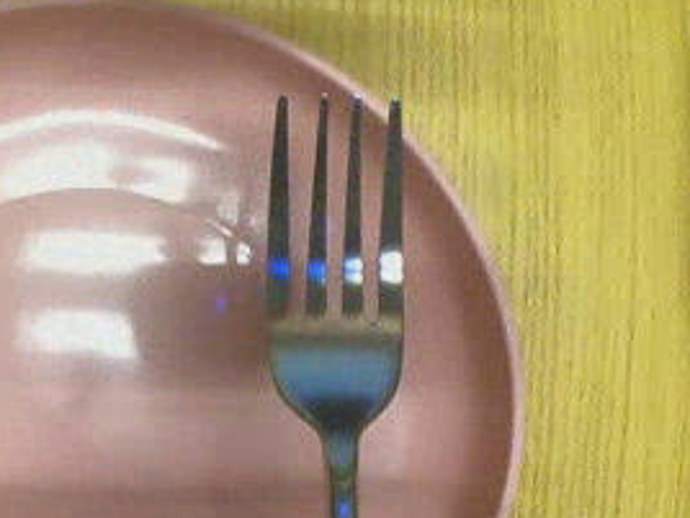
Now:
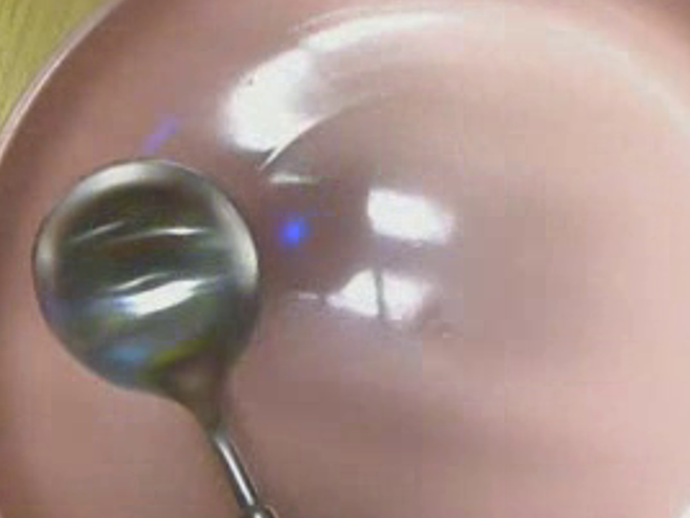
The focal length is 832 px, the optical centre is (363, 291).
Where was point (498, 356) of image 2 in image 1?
[155, 400]
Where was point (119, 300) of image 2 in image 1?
out of view
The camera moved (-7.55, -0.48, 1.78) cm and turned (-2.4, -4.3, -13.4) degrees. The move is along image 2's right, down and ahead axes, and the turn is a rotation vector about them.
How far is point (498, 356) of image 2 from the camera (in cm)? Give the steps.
In image 1: (155, 400)
Lens distortion: too large to triangulate
Depth by eye: about 18.0 cm
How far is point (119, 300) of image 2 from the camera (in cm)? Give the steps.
In image 1: out of view, so can't triangulate
Depth by eye: about 14.2 cm
